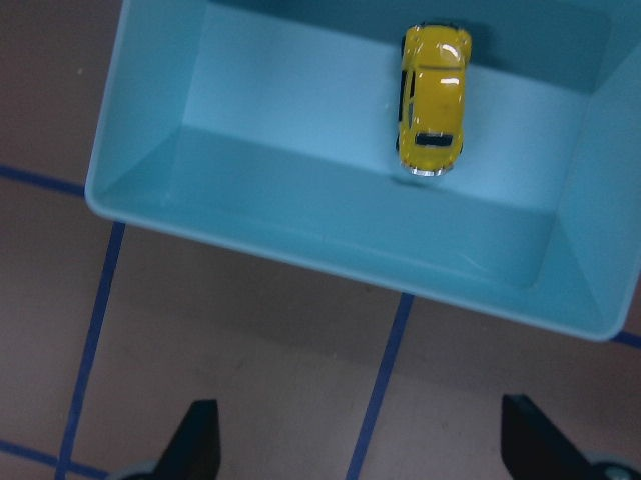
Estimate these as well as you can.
Q: How far to the side of the end effector does the pale blue container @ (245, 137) lie (m)? Answer in JSON. Use signs: + is right.
A: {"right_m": -0.073}
Q: In the image from the wrist camera, what shift lines the gripper up on the yellow beetle car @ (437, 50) (m)? Answer in JSON. Use signs: + is right and down.
A: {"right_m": 0.067, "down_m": -0.175}
Q: In its own camera frame, must the tool tip rise or drop to point straight at the pale blue container? Answer in JSON.
A: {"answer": "up"}
Q: Tell me the along-axis distance from the gripper's tips to the yellow beetle car. Measure in m. Answer in JSON.
A: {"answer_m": 0.179}
Q: Project the fingertip-to-pale blue container vector onto the approach axis: how long is it (m)? Answer in JSON.
A: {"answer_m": 0.216}
